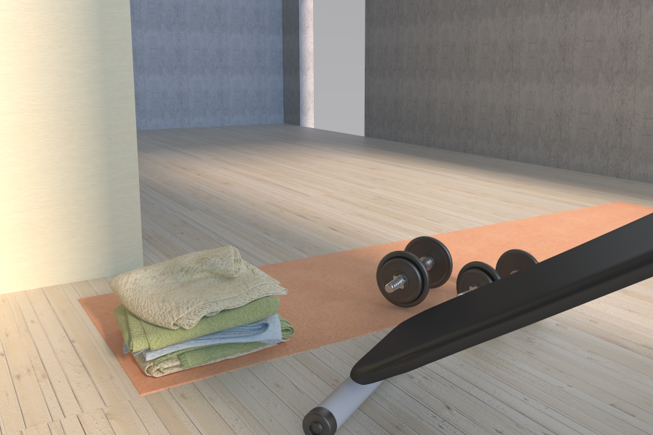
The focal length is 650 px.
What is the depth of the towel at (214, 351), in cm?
174.2
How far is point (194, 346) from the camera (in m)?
1.70
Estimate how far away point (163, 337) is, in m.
1.65
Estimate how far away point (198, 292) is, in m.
1.64
